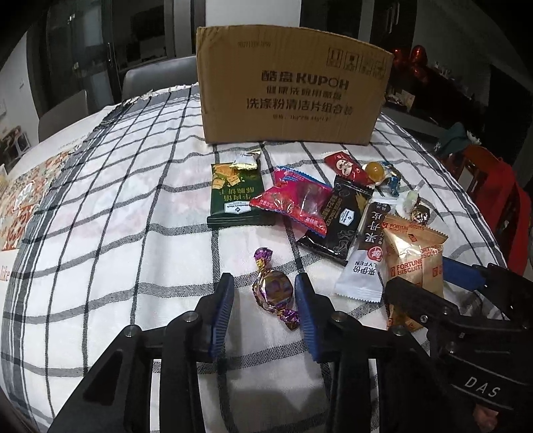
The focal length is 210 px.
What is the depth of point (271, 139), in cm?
24.4
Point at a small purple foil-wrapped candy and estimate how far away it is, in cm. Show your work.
Position in the image: (272, 287)
Opposite edges: (254, 296), (291, 283)
Size in the image = sqrt((291 - 254)**2 + (296 - 283)**2) = 39 px
Actual size ~ 2.3 cm
Distance = focal length * actual size / size in the image = 210 * 2.3 / 39 = 12.4 cm
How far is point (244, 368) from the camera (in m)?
0.10
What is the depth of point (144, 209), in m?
0.17
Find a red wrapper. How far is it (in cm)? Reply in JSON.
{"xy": [341, 163], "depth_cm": 20.2}
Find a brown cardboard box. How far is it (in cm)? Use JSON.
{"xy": [270, 82], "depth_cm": 18.0}
